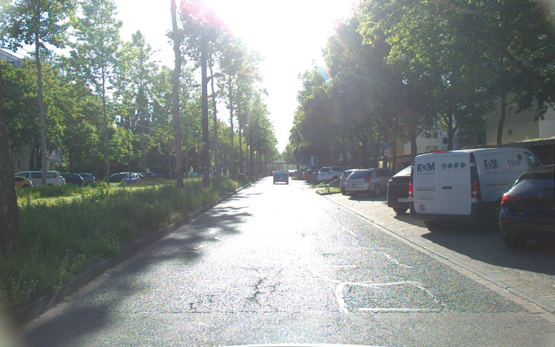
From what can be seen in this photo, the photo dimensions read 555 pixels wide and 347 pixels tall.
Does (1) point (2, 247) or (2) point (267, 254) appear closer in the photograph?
(1) point (2, 247)

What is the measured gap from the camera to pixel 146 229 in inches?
407

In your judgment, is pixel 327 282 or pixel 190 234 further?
pixel 190 234

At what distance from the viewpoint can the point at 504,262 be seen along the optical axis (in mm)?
7520

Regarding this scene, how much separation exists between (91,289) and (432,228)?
8.52 m

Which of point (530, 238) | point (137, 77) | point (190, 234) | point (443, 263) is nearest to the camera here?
point (443, 263)

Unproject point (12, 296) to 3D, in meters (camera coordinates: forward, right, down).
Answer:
(4.67, -2.69, 1.20)

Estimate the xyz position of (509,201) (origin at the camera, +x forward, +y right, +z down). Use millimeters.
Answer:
(8254, 4026, 528)

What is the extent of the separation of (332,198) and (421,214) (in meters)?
14.0

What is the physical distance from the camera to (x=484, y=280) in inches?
260

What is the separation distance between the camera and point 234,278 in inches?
262

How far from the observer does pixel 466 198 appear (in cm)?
1043

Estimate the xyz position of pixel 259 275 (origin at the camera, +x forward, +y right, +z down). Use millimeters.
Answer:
(6802, -327, 1460)

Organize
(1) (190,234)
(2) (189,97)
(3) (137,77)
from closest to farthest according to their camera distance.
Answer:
(1) (190,234), (3) (137,77), (2) (189,97)

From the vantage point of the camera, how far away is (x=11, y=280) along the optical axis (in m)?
5.12

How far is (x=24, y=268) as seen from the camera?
536 centimetres

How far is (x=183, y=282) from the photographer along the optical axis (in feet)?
21.1

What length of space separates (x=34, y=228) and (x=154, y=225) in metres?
3.32

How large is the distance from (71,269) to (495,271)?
5971 mm

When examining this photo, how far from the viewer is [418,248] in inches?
363

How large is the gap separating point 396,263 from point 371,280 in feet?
4.26

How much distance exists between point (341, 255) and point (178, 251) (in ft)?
10.1

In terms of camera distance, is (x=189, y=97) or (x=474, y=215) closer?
(x=474, y=215)
